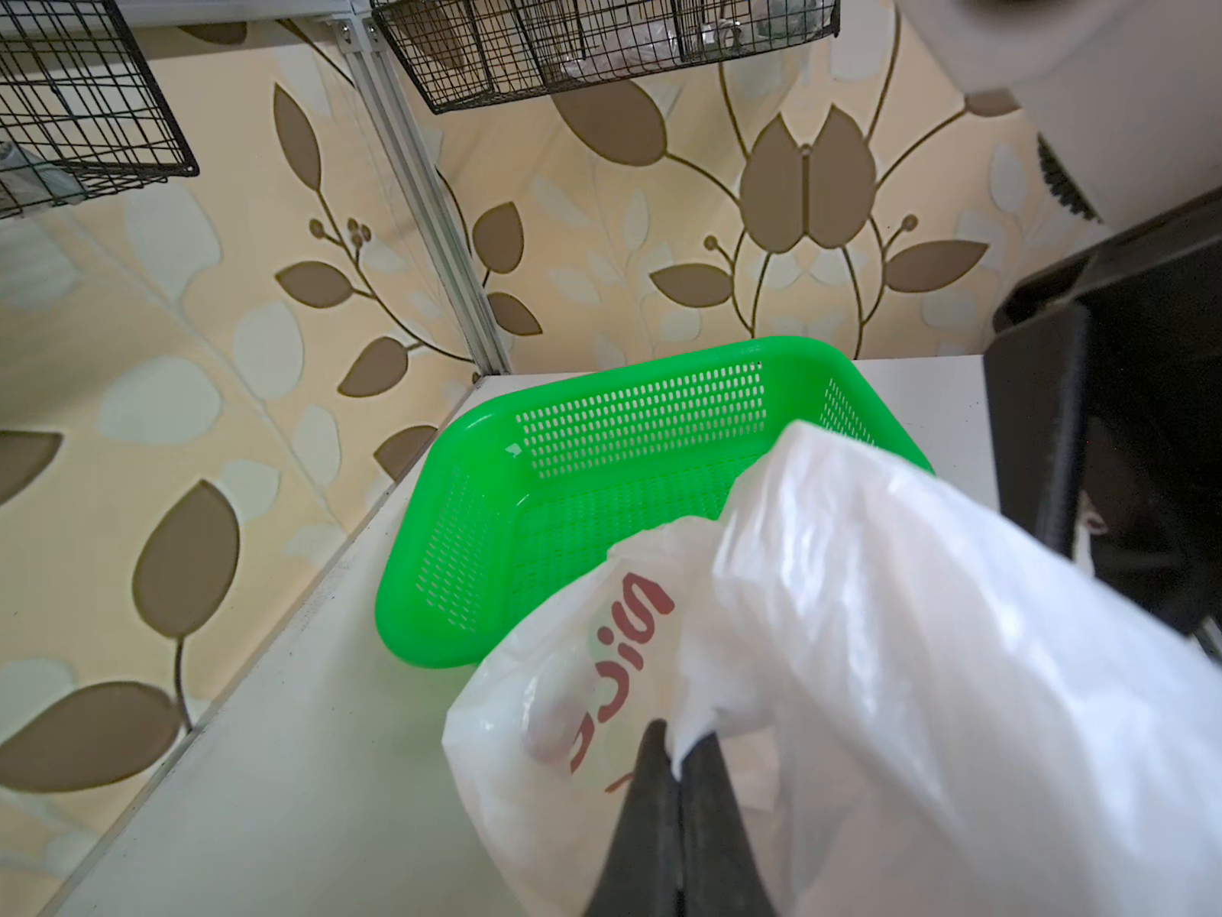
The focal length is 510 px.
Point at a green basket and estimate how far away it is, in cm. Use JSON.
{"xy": [584, 460], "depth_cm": 51.9}
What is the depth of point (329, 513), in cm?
52.5
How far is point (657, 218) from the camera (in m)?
0.629
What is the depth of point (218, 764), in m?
0.370
